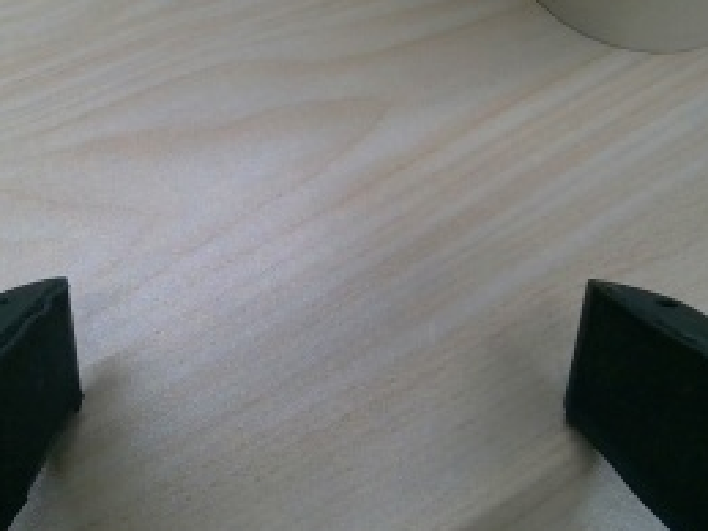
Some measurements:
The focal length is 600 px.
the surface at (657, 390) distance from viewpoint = 0.08 metres
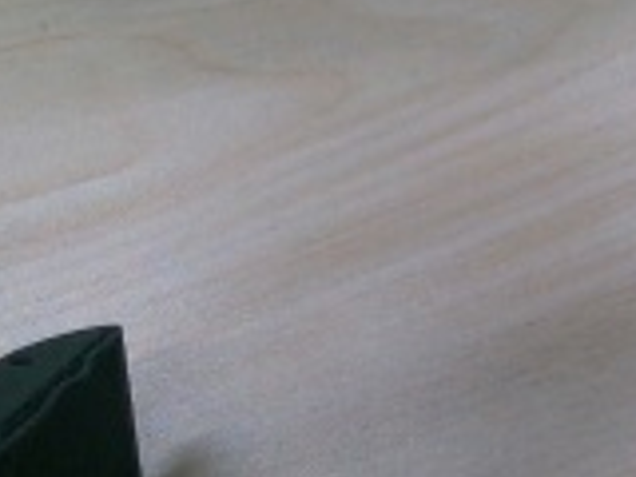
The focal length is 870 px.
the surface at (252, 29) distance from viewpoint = 0.14 metres
